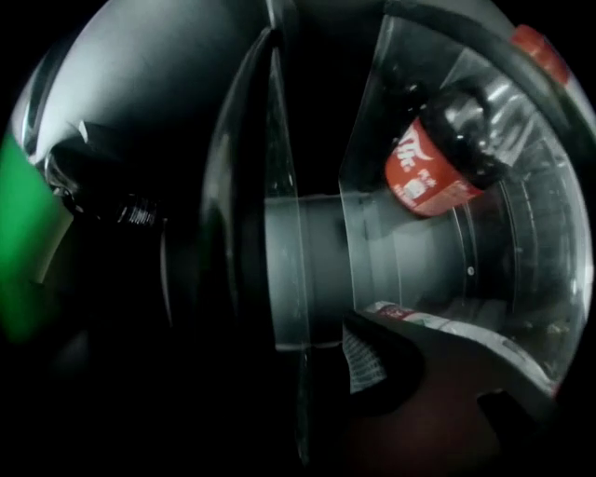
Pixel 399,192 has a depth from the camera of 3.5 inches.
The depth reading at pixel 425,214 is 3.4 inches.
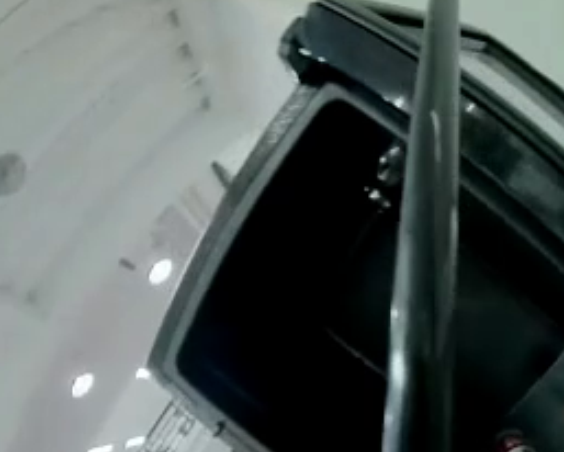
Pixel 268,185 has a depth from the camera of 12.3 inches.
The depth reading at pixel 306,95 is 11.8 inches.
